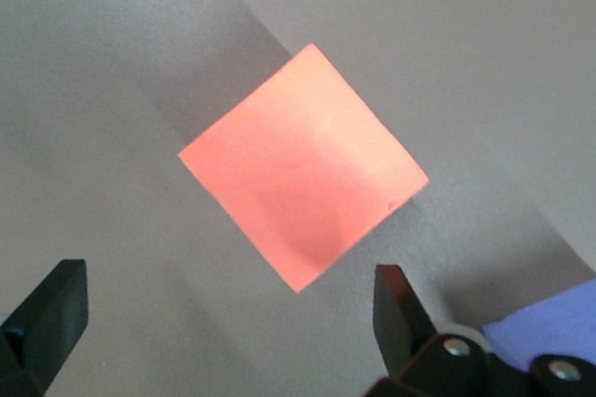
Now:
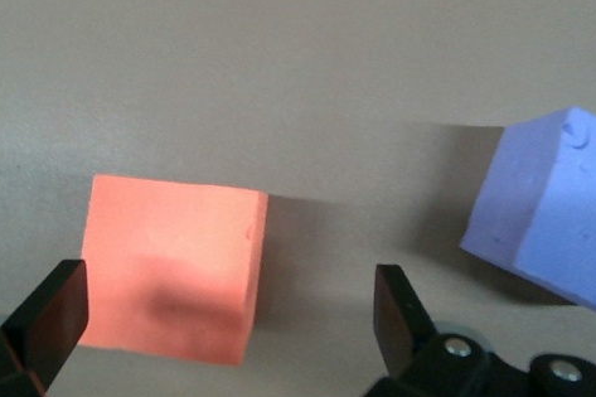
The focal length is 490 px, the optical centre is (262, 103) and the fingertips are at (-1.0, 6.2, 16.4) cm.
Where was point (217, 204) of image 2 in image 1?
[388, 158]
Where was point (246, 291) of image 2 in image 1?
[353, 242]
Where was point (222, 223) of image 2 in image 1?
[379, 177]
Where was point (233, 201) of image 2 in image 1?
[403, 167]
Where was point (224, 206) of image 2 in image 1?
[393, 165]
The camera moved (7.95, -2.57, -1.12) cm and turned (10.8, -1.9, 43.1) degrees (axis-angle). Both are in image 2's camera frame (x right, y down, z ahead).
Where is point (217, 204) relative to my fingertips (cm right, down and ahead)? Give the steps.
Same point in image 1: (388, 158)
Lens distortion: small
Corrected for the turn = (388, 158) rotated by (-10.8, 1.9, -43.1) degrees = (444, 135)
Shift in x = 444 − 217 = 227 px
Pixels from centre = 444 − 262 = 182 px
Depth = (focal length × move right − pixels from centre × move ahead) / shift = (490 × 7.95 − 182 × (-1.12)) / 227 = (3895.5 − (-203.84)) / 227 = 4099.34 / 227 = 18.1 cm
Right of the camera = (x − centre x) × depth / focal length = (217 − 262) × 18.1 / 490 = -1.7 cm
Down from the camera = (y − centre y) × depth / focal length = (204 − 103) × 18.1 / 490 = 3.7 cm
Offset = (right, down, depth) − fingertips = (-1.7, 3.7, 18.1) − (-1.0, 6.2, 16.4) = (-0.7, -2.5, 1.7) cm
Would closing now pinch that exact spot? no
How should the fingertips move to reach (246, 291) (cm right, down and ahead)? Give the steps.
Same point in image 1: (353, 242)
Lens distortion: small
Corrected for the turn = (353, 242) rotated by (-10.8, 1.9, -43.1) degrees = (484, 225)
Shift in x = 484 − 246 = 238 px
Pixels from centre = 484 − 262 = 222 px
Depth = (focal length × move right − pixels from centre × move ahead) / shift = (490 × 7.95 − 222 × (-1.12)) / 238 = (3895.5 − (-248.64)) / 238 = 4144.14 / 238 = 17.4 cm
Right of the camera = (x − centre x) × depth / focal length = (246 − 262) × 17.4 / 490 = -0.6 cm
Down from the camera = (y − centre y) × depth / focal length = (291 − 103) × 17.4 / 490 = 6.7 cm
Offset = (right, down, depth) − fingertips = (-0.6, 6.7, 17.4) − (-1.0, 6.2, 16.4) = (0.4, 0.5, 1.0) cm
Would closing now pinch that exact spot? maybe
